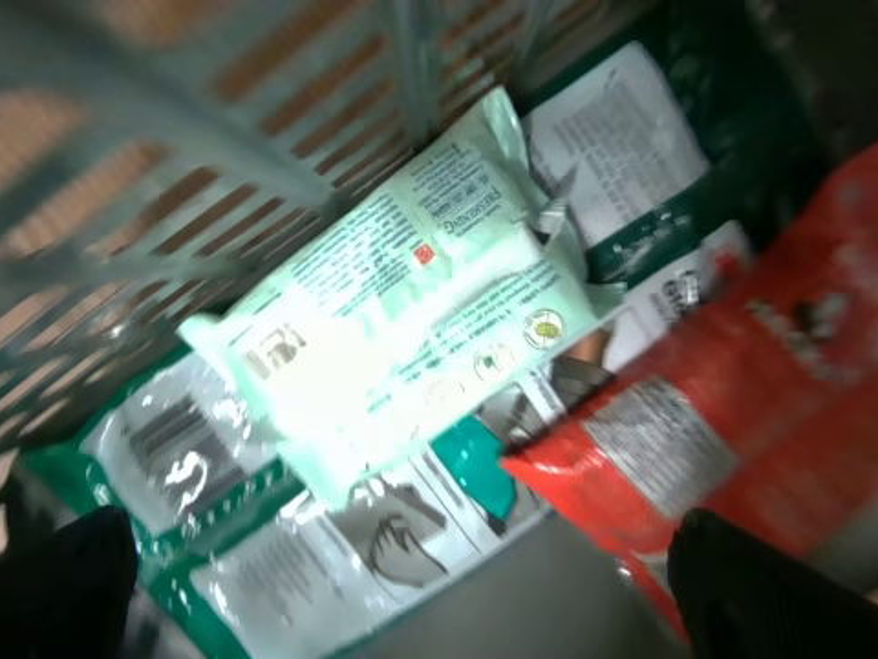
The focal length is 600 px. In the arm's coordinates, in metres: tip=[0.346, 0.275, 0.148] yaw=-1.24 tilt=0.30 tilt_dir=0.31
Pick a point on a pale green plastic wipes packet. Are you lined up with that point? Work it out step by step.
Pale green plastic wipes packet: at (423, 302)
Going straight down, the gripper lands at: (392, 385)
Offset right in the picture ≈ 0.010 m
Offset up in the picture ≈ 0.028 m
Picture right, in the arm's axes = (cos(yaw), sin(yaw)) = (cos(-1.24), sin(-1.24)) = (0.325, -0.946)
Picture up, in the arm's axes = (-sin(yaw), cos(yaw)) = (0.946, 0.325)
Move = offset right * picture right + offset up * picture up = 0.010 * (0.325, -0.946) + 0.028 * (0.946, 0.325) = (0.030, 0.000) m
Goal = tip + move = (0.346, 0.275) + (0.030, 0.000) = (0.376, 0.275) m
Length of the move = sqrt(0.030^2 + 0.000^2) = 0.030 m
Lined up (within 0.02 m)? 0.030 >= 0.02, so no
